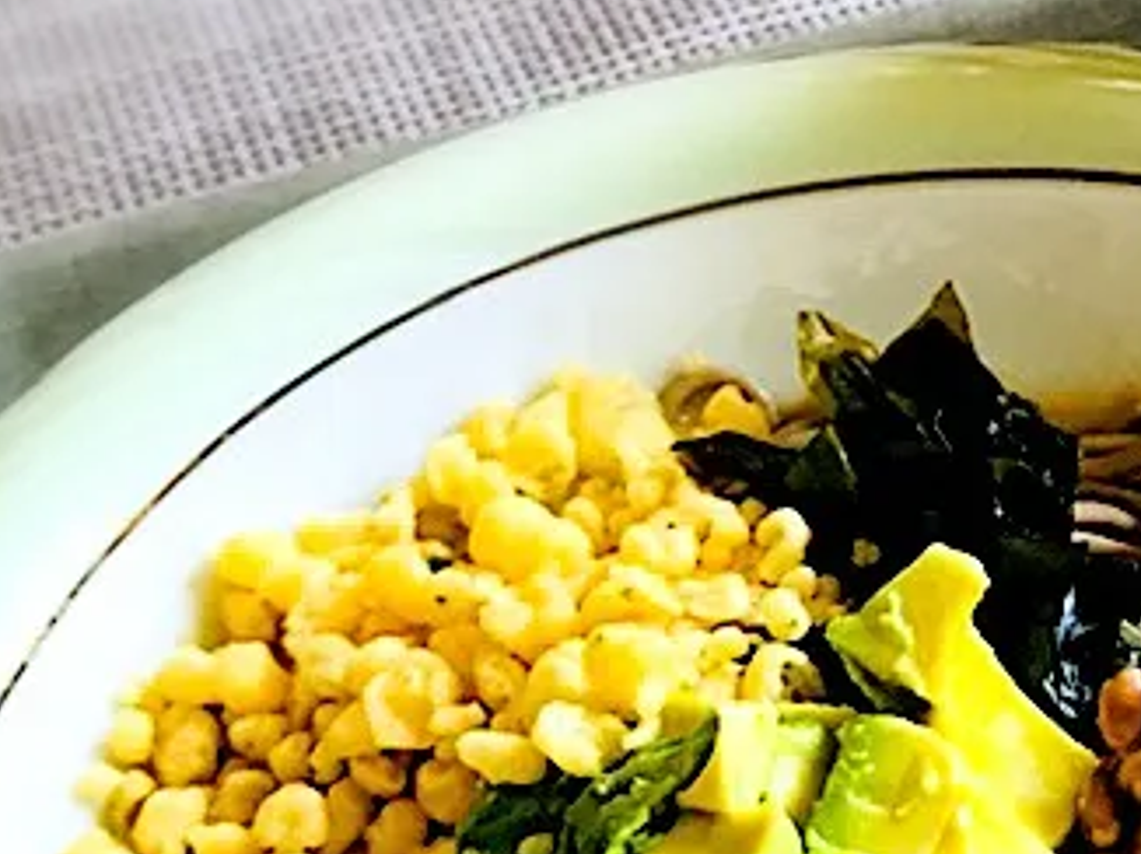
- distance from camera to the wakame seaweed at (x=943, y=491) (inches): 16
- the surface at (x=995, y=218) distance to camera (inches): 17
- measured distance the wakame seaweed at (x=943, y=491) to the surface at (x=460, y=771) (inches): 2
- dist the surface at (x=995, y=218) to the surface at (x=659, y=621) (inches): 2
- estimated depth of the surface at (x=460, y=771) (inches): 16
